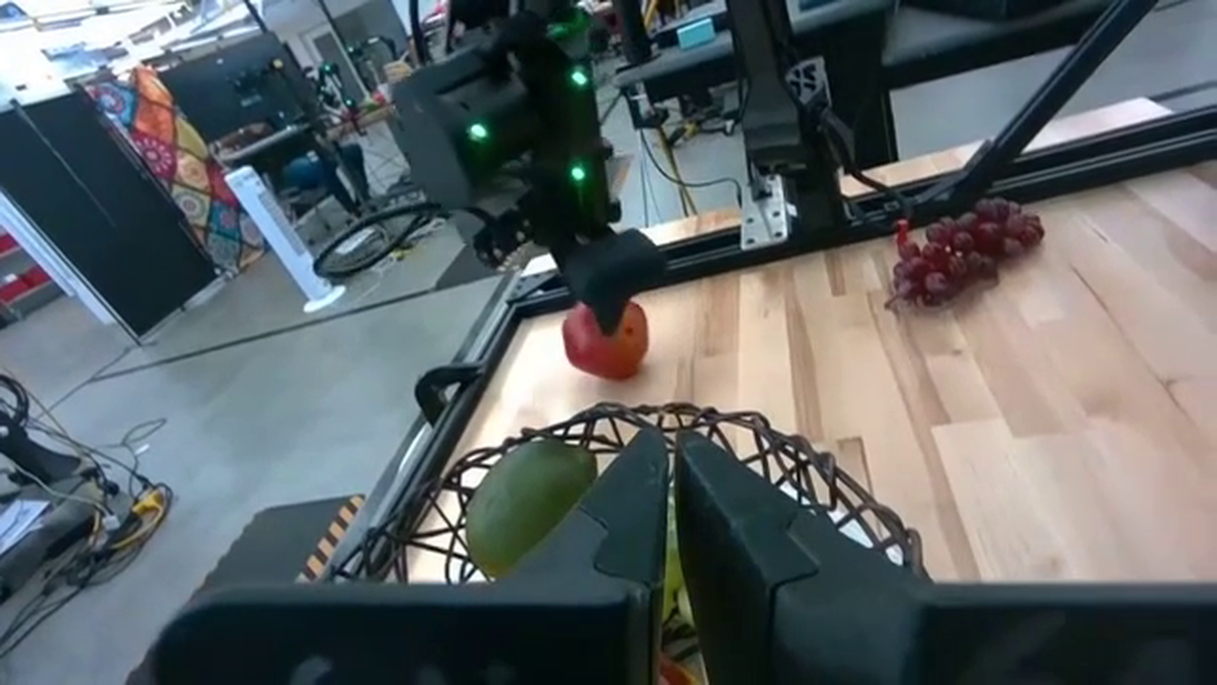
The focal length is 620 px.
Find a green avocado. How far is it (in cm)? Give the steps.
Location: (539, 482)
Edge pixels: (470, 550), (573, 446)
Size in the image = sqrt((573 - 470)^2 + (550 - 446)^2) = 146 px
Real size ≈ 7.7 cm
Distance from the camera = focal length * real size / size in the image = 620 * 7.7 / 146 = 32.7 cm
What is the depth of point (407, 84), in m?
0.321
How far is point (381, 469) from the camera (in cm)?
223.4
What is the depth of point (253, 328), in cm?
403.6
